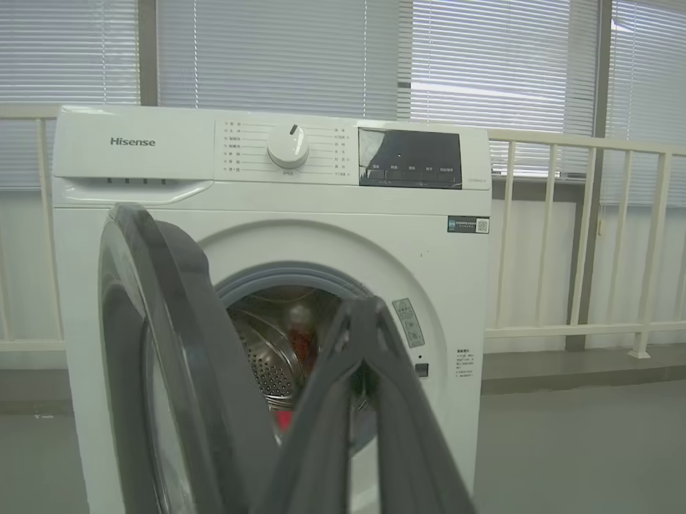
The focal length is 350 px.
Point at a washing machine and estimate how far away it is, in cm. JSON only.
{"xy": [322, 209], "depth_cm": 47.8}
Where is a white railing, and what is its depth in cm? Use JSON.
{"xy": [506, 333], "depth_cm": 158.3}
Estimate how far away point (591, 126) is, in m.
1.544
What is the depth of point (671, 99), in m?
1.557
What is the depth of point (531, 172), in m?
1.511
